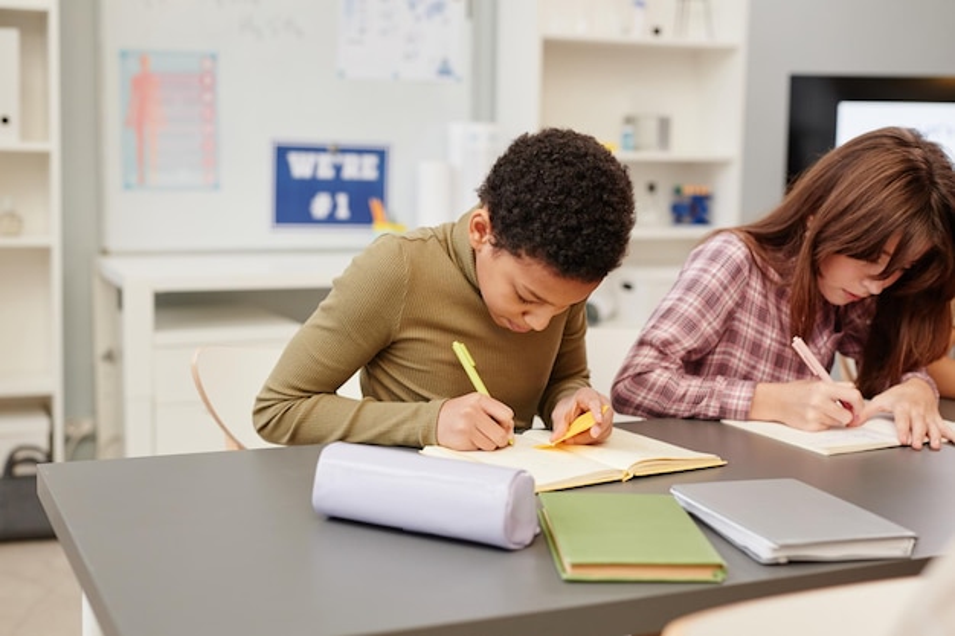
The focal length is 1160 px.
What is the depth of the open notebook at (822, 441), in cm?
148.1
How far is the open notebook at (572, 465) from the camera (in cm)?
126.5
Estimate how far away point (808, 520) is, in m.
1.040
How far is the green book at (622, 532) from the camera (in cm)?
97.6
